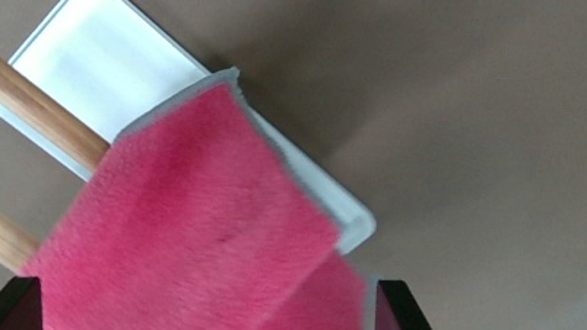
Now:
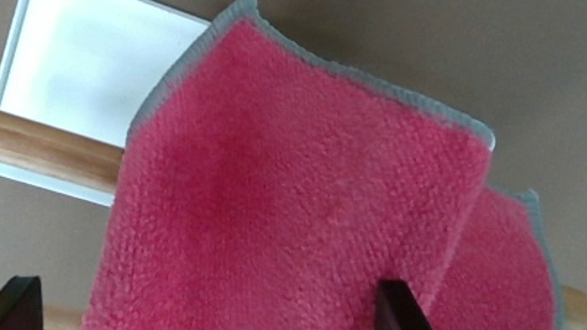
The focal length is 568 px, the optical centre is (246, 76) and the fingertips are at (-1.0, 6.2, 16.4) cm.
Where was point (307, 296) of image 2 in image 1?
[189, 287]
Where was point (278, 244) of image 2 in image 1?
[184, 247]
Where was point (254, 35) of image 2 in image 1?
[227, 97]
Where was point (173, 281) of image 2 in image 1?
[108, 244]
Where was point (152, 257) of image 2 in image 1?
[102, 224]
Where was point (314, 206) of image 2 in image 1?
[217, 231]
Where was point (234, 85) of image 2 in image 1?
[199, 127]
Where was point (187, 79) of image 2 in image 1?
[169, 115]
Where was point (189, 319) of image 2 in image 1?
[108, 273]
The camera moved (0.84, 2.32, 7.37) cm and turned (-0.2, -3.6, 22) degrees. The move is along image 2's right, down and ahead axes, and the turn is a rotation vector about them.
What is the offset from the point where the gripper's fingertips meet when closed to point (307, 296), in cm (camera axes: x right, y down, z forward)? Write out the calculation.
Match in image 1: (189, 287)
Lens distortion: small, but there's too little parallax to triangulate reliably
Depth ≈ 14.8 cm
Right of the camera = (x - centre x) × depth / focal length = (307 - 246) × 14.8 / 568 = 1.6 cm
Down from the camera = (y - centre y) × depth / focal length = (296 - 76) × 14.8 / 568 = 5.7 cm
Offset = (right, down, depth) - fingertips = (1.6, 5.7, 14.8) - (-1.0, 6.2, 16.4) = (2.6, -0.5, -1.6) cm
If I closed now, would that point be between the fingertips? maybe
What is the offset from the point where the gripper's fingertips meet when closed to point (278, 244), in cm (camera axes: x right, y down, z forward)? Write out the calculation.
Match in image 1: (184, 247)
Lens distortion: small, but there's too little parallax to triangulate reliably
Depth ≈ 15.4 cm
Right of the camera = (x - centre x) × depth / focal length = (278 - 246) × 15.4 / 568 = 0.9 cm
Down from the camera = (y - centre y) × depth / focal length = (244 - 76) × 15.4 / 568 = 4.6 cm
Offset = (right, down, depth) - fingertips = (0.9, 4.6, 15.4) - (-1.0, 6.2, 16.4) = (1.9, -1.6, -1.0) cm
If I closed now, would that point be between the fingertips? maybe
